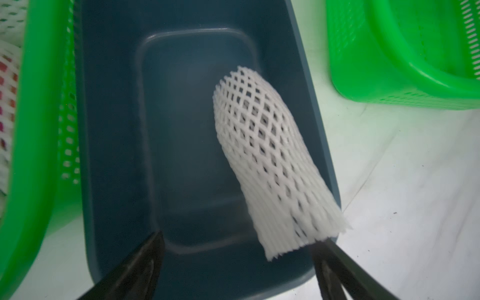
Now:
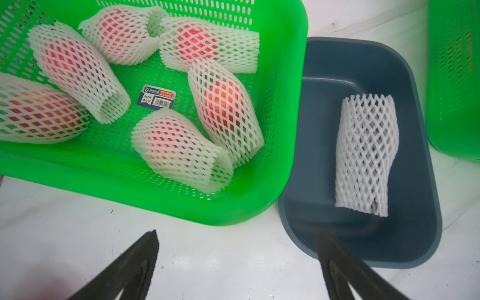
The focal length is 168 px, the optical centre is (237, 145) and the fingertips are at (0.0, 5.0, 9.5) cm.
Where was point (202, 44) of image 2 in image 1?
out of view
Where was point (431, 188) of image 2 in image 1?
[325, 161]
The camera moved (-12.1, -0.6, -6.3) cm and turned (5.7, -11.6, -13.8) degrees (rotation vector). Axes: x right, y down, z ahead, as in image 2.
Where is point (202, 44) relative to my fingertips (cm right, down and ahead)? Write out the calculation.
In image 1: out of view, so can't triangulate
Depth by eye ~ 21.6 cm
Right of the camera ~ -4.6 cm
Down from the camera ~ -12.2 cm
Offset = (right, down, depth) - fingertips = (-4.6, -12.2, 21.6) - (0.0, 5.0, 9.5) = (-4.6, -17.2, 12.1) cm
Would closing now pinch that exact spot? no
